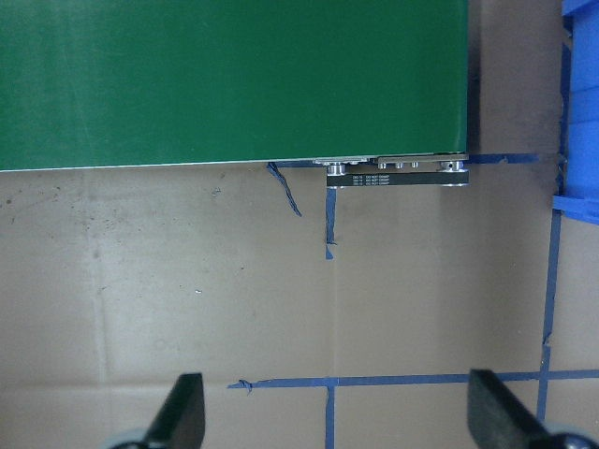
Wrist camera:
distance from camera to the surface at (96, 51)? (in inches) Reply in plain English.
The depth of the surface at (96, 51) is 14.2 inches.
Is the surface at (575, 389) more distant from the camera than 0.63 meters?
No
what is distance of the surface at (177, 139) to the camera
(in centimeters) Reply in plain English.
The range from the camera to the surface at (177, 139) is 37.0 centimeters.
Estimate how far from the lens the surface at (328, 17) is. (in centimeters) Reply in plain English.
The camera sees the surface at (328, 17) at a depth of 35.9 centimeters.
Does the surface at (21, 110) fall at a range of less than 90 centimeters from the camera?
Yes
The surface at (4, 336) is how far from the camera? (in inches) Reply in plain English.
Looking through the camera, the surface at (4, 336) is about 18.3 inches away.
